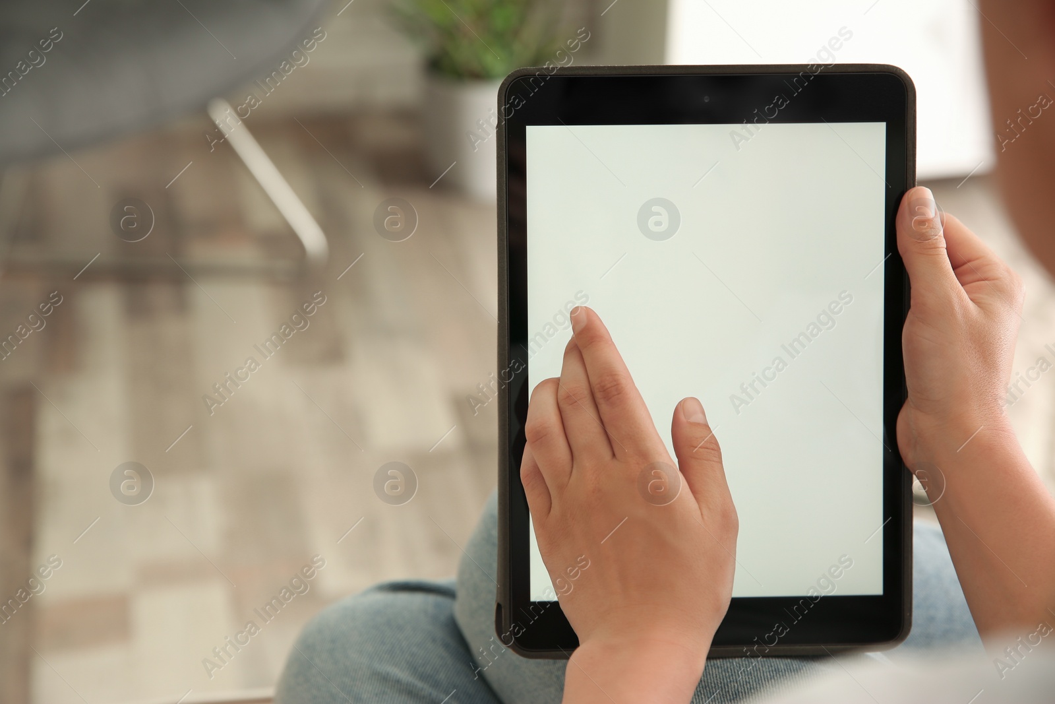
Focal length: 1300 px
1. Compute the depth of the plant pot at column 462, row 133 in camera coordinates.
5.3 ft
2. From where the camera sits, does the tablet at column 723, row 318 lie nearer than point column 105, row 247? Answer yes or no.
yes
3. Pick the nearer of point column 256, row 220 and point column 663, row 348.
point column 663, row 348
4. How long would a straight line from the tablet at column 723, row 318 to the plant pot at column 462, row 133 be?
3.6 ft
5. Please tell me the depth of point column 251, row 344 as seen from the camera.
4.3 ft
